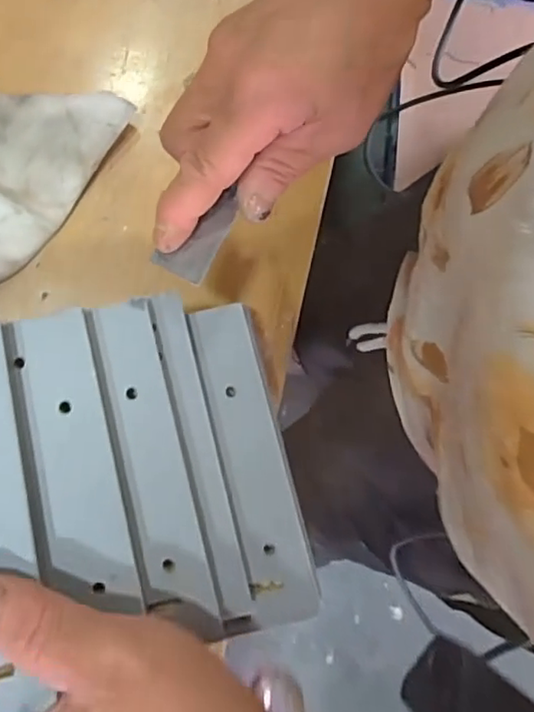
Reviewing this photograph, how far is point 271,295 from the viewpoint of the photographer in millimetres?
377

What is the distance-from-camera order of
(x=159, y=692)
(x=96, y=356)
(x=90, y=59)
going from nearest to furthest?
1. (x=159, y=692)
2. (x=96, y=356)
3. (x=90, y=59)

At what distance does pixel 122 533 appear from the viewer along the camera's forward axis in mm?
242

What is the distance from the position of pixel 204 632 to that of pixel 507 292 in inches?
6.57

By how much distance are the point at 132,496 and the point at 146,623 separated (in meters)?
0.042

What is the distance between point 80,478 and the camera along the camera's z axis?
9.44 inches

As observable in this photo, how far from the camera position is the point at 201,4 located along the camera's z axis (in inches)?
14.53

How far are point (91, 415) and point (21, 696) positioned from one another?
90 millimetres

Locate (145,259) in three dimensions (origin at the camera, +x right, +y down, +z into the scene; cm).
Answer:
(-7.9, -6.3, 36.2)

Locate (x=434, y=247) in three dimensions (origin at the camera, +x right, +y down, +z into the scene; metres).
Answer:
(0.068, -0.051, 0.266)

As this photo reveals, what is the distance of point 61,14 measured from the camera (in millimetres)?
348

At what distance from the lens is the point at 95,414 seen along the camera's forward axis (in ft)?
0.789

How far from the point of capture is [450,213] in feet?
0.808

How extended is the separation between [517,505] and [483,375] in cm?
3.9

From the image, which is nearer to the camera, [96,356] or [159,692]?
[159,692]

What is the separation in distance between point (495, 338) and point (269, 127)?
0.105m

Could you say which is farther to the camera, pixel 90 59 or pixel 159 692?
pixel 90 59

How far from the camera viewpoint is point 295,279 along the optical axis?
14.87 inches

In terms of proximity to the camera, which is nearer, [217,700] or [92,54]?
[217,700]

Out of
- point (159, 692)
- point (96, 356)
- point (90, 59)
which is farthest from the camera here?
point (90, 59)

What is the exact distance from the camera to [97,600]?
236 millimetres

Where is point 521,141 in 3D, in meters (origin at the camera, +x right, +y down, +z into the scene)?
(0.086, -0.077, 0.211)

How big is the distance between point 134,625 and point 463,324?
157 mm
